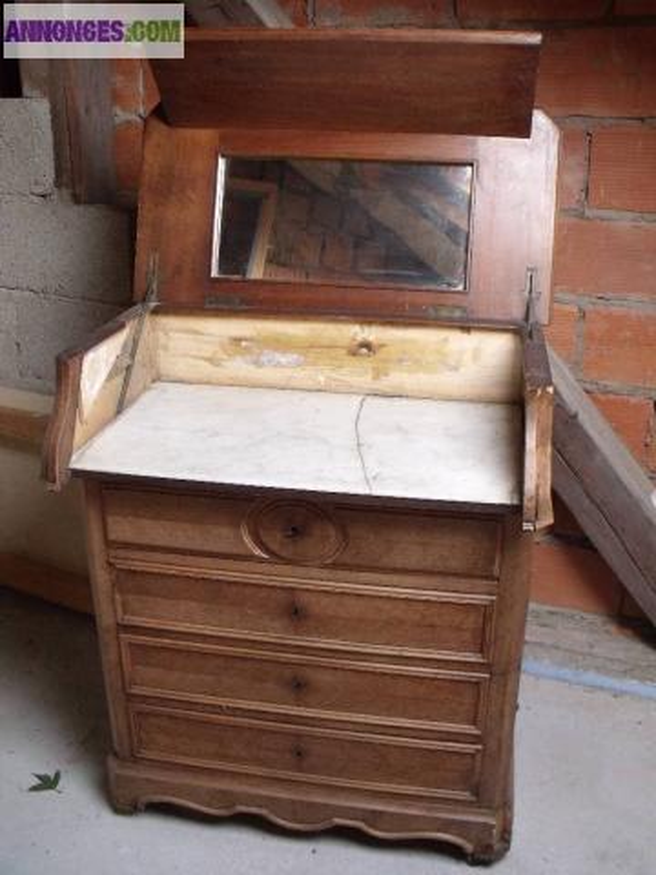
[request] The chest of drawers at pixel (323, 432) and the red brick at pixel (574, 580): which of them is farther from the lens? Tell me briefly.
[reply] The red brick sits farther back.
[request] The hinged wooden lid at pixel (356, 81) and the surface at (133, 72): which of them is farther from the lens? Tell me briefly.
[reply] The surface at (133, 72) sits farther back.
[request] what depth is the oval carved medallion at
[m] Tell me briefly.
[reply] The oval carved medallion sits about 2.32 meters away.
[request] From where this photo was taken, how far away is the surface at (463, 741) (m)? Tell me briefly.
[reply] I'd say 2.44 meters.
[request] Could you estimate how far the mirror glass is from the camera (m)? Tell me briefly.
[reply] The camera is 2.54 meters from the mirror glass.
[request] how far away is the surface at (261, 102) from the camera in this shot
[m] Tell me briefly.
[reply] Close to 2.47 meters.
